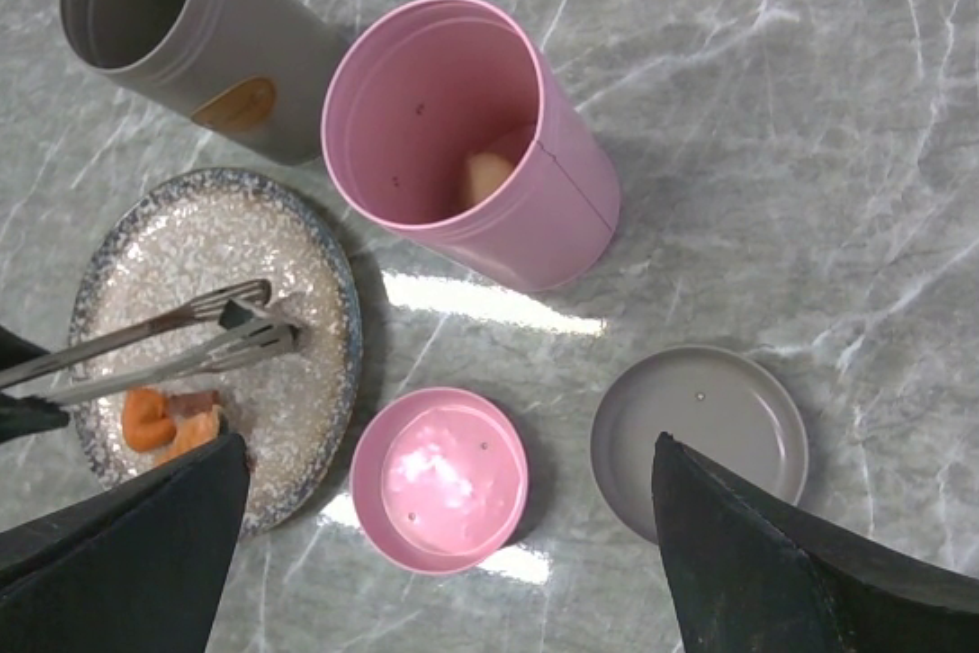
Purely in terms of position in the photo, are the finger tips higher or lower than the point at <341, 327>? Lower.
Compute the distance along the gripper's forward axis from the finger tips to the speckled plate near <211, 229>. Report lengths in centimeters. 33.7 cm.
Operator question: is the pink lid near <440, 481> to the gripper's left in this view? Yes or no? Yes.
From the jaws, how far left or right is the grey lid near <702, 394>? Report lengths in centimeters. 13.3 cm right.
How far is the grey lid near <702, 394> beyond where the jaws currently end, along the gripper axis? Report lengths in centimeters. 15.9 cm.
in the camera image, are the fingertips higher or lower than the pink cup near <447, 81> Lower.
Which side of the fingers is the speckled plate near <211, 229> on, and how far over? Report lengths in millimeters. 192 mm left.
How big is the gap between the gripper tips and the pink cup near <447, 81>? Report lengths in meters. 0.276 m.
